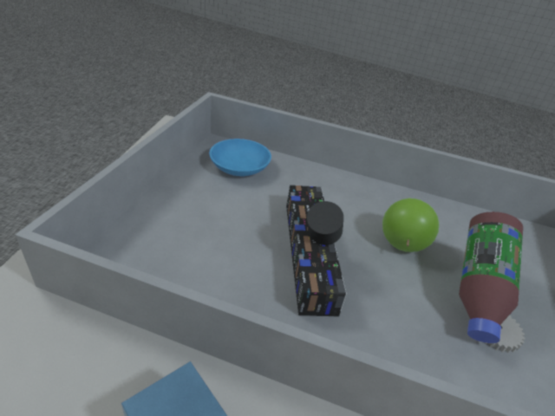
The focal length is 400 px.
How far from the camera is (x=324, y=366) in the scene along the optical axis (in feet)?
1.096

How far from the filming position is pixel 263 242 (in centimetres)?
51.3

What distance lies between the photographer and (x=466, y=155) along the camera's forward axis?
2.466m

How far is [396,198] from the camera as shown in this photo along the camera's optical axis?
2.050ft

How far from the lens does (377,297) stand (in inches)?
18.18

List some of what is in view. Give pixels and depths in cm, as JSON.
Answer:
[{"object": "bowl", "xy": [240, 157], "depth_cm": 66.0}, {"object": "cylinder", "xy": [325, 223], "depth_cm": 44.0}, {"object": "box", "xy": [312, 259], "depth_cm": 44.3}, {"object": "bottle", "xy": [491, 273], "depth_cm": 41.8}]

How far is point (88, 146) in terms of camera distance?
2071 mm

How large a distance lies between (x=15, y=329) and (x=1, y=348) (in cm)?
2.1

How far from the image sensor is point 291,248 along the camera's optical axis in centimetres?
50.1

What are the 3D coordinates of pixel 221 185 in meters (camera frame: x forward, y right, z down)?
(0.598, -0.084, -0.033)

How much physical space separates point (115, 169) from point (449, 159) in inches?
18.51

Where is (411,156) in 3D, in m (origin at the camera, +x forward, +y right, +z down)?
(0.619, 0.207, -0.080)

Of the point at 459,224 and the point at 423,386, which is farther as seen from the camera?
the point at 459,224

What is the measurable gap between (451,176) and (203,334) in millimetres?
449

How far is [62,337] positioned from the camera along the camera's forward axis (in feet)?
1.256

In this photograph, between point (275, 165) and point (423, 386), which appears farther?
point (275, 165)

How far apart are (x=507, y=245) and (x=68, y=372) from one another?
45.6 cm

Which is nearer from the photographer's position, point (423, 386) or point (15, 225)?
point (423, 386)
